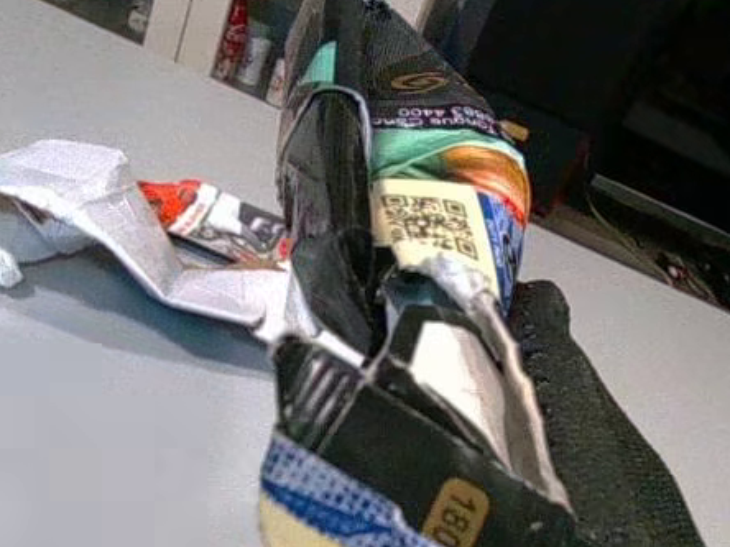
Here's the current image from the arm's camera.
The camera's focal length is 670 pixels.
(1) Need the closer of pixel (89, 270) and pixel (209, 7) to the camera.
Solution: pixel (89, 270)
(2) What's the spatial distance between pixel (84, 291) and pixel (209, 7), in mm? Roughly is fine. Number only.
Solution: 865
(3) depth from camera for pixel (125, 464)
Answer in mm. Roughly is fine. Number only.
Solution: 246
